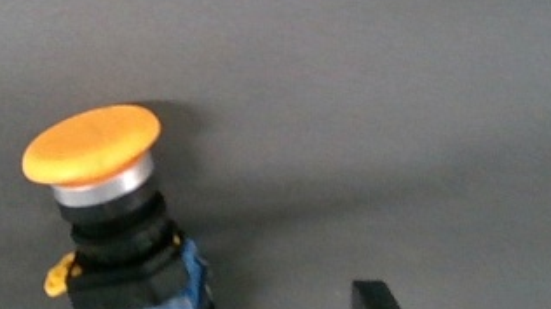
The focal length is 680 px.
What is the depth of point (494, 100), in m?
0.19
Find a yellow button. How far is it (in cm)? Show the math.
Pixel: (84, 151)
Opposite edges: (26, 175), (158, 118)
Apparent size = √((158 - 26)² + (175 - 118)²) = 144 px
True size ≈ 4.0 cm
Depth = focal length · true size / apparent size = 680 · 4.0 / 144 = 18.9 cm
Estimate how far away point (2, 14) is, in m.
0.20
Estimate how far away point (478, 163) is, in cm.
19.8
